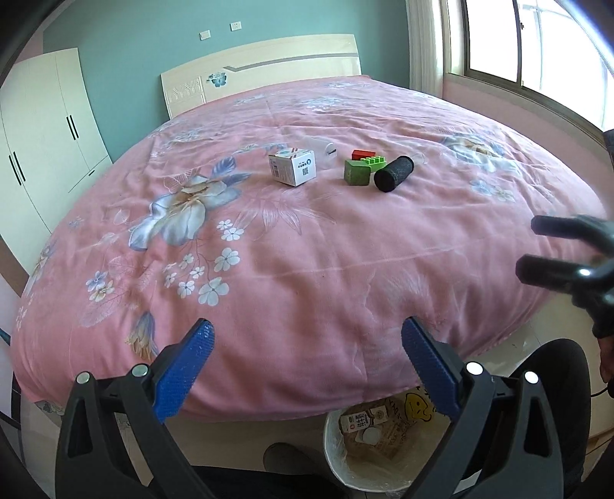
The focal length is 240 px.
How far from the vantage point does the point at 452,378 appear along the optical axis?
63mm

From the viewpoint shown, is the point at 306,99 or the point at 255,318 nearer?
the point at 255,318

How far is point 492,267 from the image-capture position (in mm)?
201

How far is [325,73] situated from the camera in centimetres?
163.4

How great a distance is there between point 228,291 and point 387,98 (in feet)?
3.35

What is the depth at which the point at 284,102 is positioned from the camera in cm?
94.2

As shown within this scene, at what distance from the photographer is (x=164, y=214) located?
339mm

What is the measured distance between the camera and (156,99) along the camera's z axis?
1479mm

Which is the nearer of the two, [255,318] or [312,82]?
[255,318]

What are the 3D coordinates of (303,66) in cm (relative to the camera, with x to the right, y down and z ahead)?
(-5.3, -164.3, 156.3)

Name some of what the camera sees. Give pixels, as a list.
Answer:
- window (537, 46)

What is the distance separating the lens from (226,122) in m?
0.81

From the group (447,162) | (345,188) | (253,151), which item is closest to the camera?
(345,188)

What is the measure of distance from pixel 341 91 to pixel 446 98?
45.73 inches

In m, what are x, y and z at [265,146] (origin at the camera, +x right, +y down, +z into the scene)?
(-0.093, -0.229, 0.452)

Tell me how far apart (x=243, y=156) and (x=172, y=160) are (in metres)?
0.30

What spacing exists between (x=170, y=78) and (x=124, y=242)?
6.707 ft

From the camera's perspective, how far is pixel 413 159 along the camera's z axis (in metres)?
0.36
